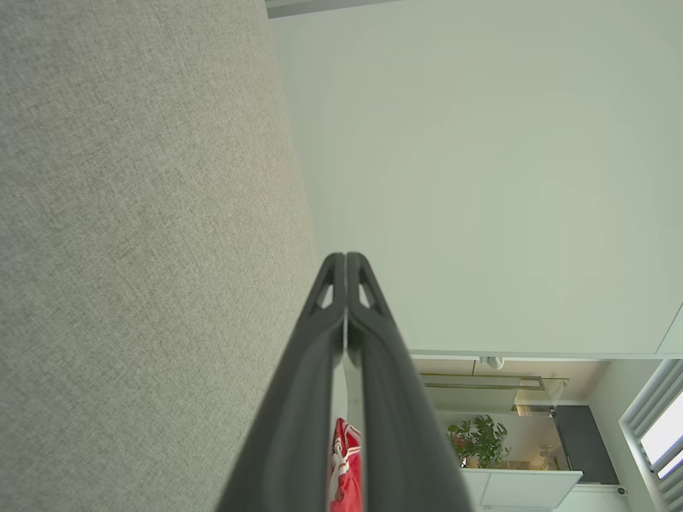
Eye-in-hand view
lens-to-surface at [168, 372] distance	18.8 cm.
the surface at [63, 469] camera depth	13.9 cm.
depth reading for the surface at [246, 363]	26.3 cm.
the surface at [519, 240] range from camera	79.2 cm.
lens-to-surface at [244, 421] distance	26.3 cm.
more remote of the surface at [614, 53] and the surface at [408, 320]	The surface at [408, 320].
